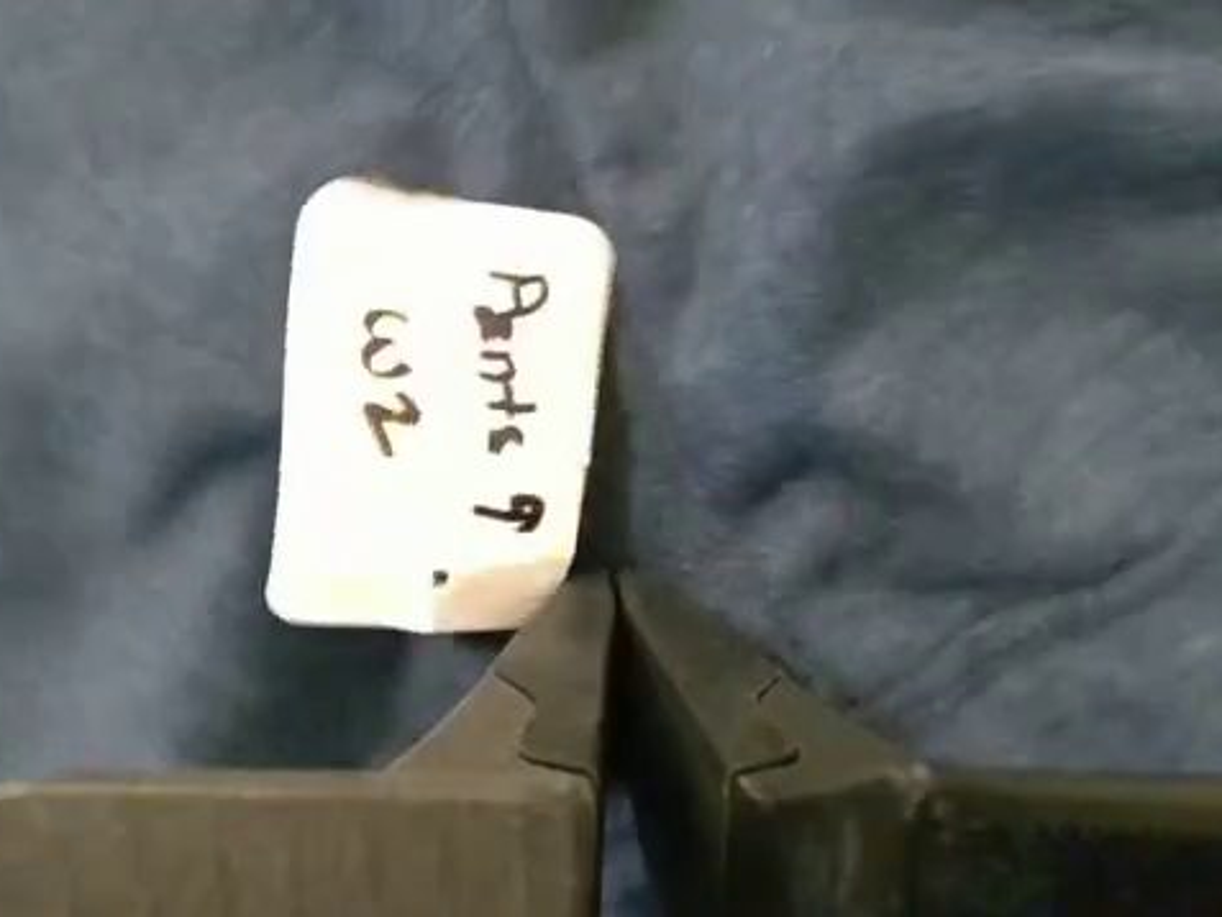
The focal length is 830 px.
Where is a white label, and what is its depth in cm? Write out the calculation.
Position in the image: (447, 318)
Edges: (409, 629), (460, 201)
Size in pixels = sqrt((460 - 409)^2 + (629 - 201)^2) = 431 px
Actual size ≈ 4.8 cm
Depth = focal length * actual size / size in pixels = 830 * 4.8 / 431 = 9.2 cm
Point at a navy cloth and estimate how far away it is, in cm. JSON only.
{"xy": [977, 444], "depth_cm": 10.3}
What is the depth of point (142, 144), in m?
0.093
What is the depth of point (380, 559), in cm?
9.3
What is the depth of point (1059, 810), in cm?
3.5
